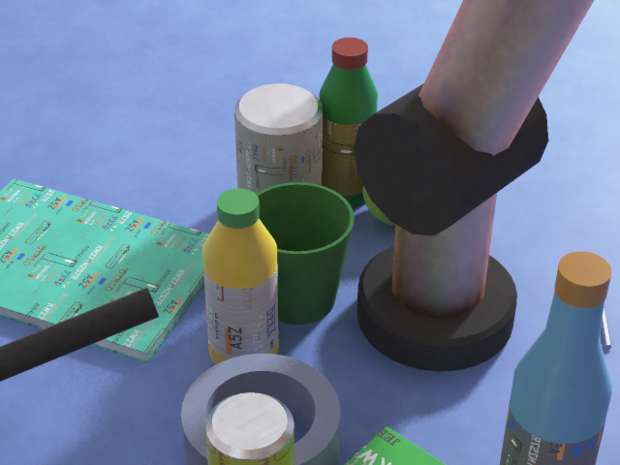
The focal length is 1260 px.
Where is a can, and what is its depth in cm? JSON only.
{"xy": [278, 137], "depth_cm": 102.8}
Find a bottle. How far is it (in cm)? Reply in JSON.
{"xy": [240, 280], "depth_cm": 90.5}
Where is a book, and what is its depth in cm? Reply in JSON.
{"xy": [93, 263], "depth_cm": 104.7}
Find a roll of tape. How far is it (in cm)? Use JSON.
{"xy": [276, 382], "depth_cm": 90.9}
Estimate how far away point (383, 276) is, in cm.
100.1
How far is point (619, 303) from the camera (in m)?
1.030
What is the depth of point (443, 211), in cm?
86.4
